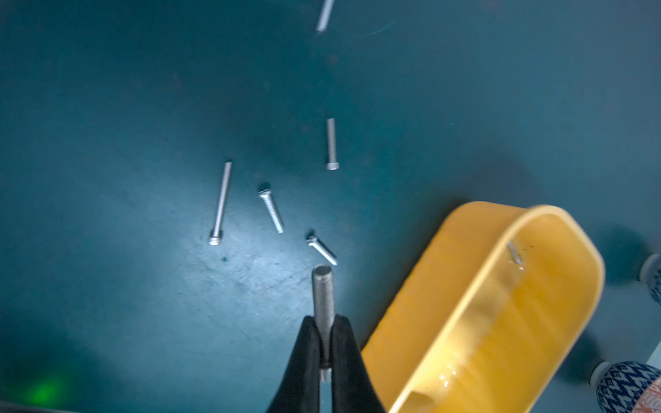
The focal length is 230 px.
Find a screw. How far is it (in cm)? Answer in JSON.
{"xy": [265, 194], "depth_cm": 16.4}
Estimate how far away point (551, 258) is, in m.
0.232
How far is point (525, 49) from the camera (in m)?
0.207
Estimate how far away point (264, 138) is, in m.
0.161
